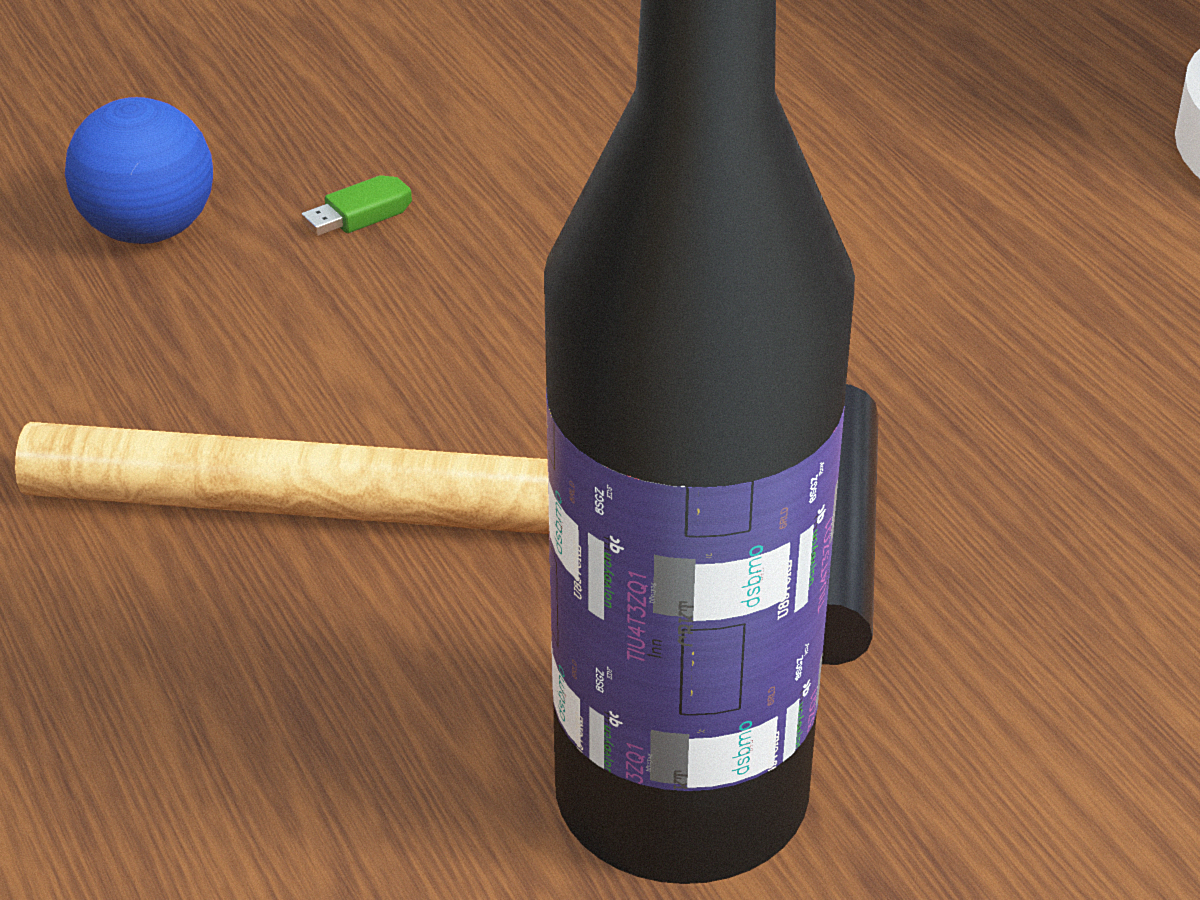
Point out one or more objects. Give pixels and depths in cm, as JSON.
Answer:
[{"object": "plug", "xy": [359, 205], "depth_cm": 87.8}]

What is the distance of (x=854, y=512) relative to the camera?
0.715 meters

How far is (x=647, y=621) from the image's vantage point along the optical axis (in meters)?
0.567

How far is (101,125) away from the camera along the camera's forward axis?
0.842 metres

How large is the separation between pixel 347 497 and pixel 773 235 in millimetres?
266

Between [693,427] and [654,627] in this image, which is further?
[654,627]

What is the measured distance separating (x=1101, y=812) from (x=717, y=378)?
0.221 m

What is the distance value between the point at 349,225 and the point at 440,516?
187 millimetres

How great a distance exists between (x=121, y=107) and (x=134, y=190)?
0.113 feet

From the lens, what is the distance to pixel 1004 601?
28.33 inches

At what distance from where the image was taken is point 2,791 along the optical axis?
65.8 cm

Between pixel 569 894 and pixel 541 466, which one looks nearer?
pixel 569 894

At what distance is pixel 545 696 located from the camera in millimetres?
688

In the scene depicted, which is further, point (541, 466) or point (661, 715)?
point (541, 466)

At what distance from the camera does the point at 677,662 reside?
22.59 inches

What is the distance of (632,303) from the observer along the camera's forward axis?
1.677 feet

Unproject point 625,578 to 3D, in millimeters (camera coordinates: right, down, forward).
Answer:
(6, 33, 560)

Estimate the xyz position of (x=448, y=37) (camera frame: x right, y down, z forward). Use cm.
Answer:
(-6.9, -18.7, 100.1)
